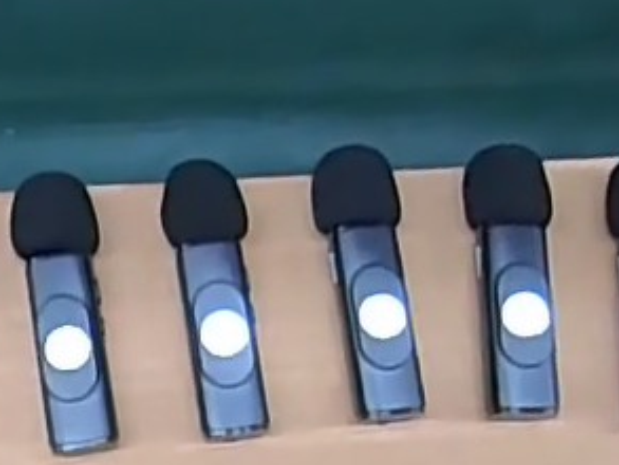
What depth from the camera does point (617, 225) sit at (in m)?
0.30

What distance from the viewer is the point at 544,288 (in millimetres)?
286

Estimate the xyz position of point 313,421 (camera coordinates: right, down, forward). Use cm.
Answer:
(0.1, 4.4, 28.4)

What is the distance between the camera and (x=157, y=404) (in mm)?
280

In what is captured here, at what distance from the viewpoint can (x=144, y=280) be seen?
29.0 cm

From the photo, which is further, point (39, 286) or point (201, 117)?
point (201, 117)

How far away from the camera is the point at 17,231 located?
0.28m

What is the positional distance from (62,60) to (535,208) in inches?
4.92

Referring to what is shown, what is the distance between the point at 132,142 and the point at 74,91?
0.02 m

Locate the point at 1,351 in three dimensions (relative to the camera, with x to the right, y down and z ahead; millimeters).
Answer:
(-73, 28, 281)

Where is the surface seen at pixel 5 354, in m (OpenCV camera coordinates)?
(-0.072, 0.029, 0.281)

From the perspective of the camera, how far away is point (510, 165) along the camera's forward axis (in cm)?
29.8

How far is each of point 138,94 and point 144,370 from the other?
0.242 ft

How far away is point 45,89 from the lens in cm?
30.9

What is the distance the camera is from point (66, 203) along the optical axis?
28.2 cm

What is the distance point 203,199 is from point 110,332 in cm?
3.9

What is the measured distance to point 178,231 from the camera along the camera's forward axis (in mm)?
284

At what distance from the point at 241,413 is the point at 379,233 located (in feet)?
0.17

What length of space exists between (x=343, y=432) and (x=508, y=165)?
0.07 metres

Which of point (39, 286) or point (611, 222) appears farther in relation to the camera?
point (611, 222)
